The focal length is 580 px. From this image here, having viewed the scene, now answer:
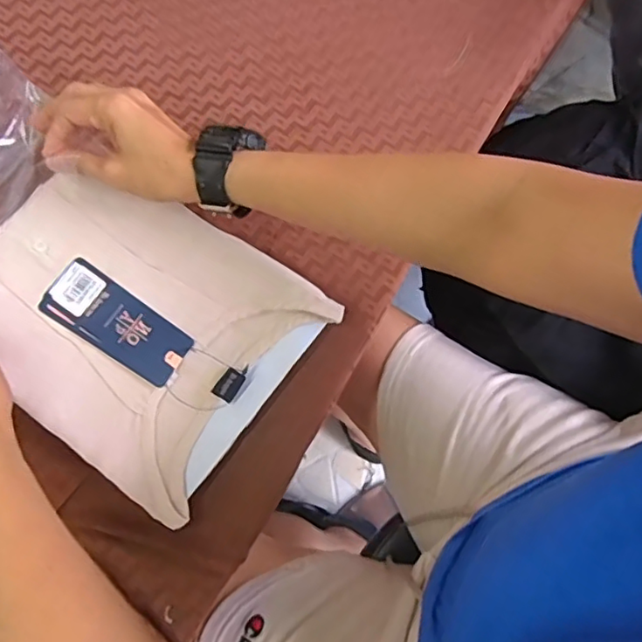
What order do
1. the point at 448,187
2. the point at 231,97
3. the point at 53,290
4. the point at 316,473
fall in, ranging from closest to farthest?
1. the point at 448,187
2. the point at 53,290
3. the point at 231,97
4. the point at 316,473

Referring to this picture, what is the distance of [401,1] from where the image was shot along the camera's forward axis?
59.5 cm

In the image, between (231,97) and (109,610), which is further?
(231,97)

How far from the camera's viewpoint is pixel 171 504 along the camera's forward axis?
1.441ft

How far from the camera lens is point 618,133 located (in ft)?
1.903

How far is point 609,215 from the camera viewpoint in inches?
11.75

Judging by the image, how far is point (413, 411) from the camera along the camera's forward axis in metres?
0.583

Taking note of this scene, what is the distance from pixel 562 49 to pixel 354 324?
2.999 feet

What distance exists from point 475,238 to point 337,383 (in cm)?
19.6

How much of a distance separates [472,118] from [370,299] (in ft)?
0.687

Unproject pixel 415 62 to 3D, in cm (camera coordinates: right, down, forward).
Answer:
(9.4, -25.6, 58.2)

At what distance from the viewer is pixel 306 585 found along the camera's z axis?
553 mm

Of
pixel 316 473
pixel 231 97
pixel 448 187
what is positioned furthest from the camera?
pixel 316 473

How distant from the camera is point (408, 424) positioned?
0.585 metres

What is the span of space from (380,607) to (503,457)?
0.584ft

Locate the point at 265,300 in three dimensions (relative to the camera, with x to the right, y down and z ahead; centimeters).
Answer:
(-4.6, -1.7, 48.6)

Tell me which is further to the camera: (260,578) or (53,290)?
(260,578)

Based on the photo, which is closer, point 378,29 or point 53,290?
point 53,290

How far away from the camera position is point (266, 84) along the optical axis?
57.2cm

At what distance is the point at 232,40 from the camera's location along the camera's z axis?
58.8 centimetres

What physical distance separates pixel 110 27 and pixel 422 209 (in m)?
0.412

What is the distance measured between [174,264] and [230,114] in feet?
0.553

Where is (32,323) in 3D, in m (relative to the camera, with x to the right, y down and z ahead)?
(-0.227, 0.002, 0.462)
